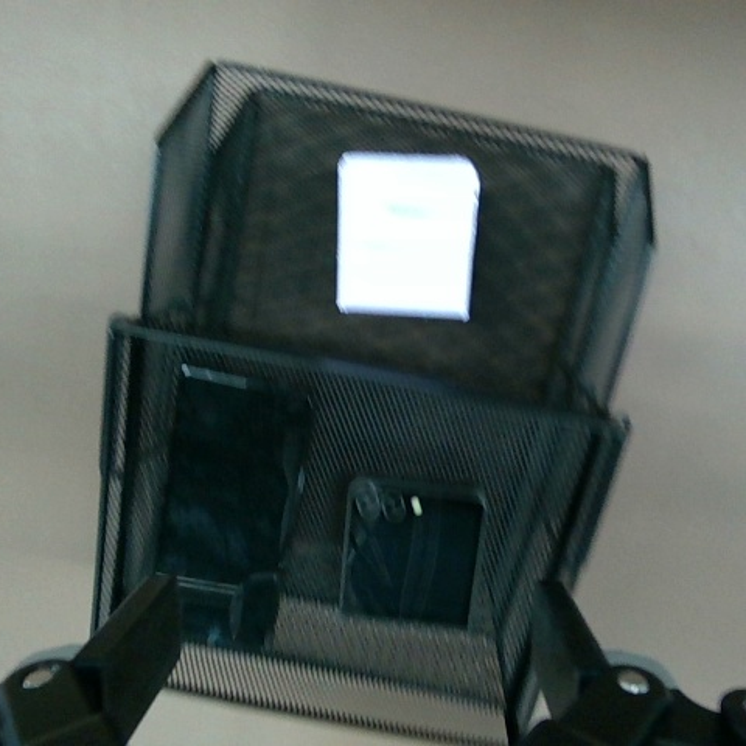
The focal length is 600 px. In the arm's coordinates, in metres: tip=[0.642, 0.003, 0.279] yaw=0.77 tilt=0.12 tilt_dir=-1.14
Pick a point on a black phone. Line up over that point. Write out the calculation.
Black phone: at (414, 532)
Going straight down, the gripper lands at: (397, 371)
Error right in the picture ≈ 0.013 m
Error up in the picture ≈ -0.054 m
Picture right, in the arm's axes = (cos(yaw), sin(yaw)) = (cos(0.77), sin(0.77)) = (0.718, 0.696)
Picture up, in the arm's axes = (-sin(yaw), cos(yaw)) = (-0.696, 0.718)
Move = error right × picture right + error up × picture up = 0.013 × (0.718, 0.696) + (-0.054) × (-0.696, 0.718) = (0.047, -0.030) m
New position = tip + move = (0.642, 0.003) + (0.047, -0.030) = (0.689, -0.027) m
Distance to move = √(0.047² + (-0.030)²) = 0.056 m
Lined up to begin with (within 0.02 m)? 0.056 ≥ 0.02, so no
